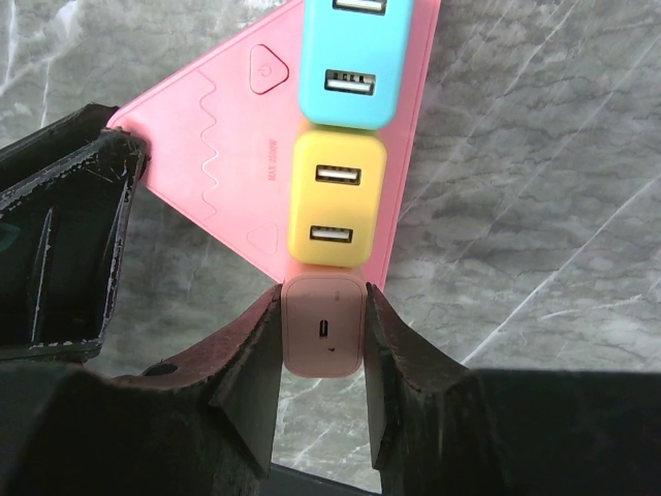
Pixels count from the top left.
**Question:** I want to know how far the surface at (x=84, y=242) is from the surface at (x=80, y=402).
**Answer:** The distance is about 0.133 m.

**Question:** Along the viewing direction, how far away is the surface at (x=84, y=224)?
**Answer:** It's roughly 0.144 m from the lens.

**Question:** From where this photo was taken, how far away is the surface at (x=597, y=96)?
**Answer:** Estimated at 0.160 m.

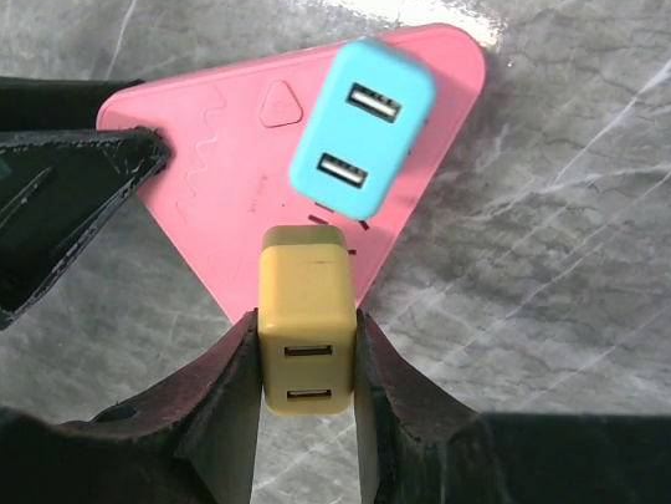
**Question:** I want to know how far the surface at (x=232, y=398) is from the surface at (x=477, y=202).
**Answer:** The distance is about 0.137 m.

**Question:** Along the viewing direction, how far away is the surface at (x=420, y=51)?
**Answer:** It's roughly 0.146 m from the lens.

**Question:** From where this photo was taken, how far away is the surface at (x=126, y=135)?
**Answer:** Estimated at 0.164 m.

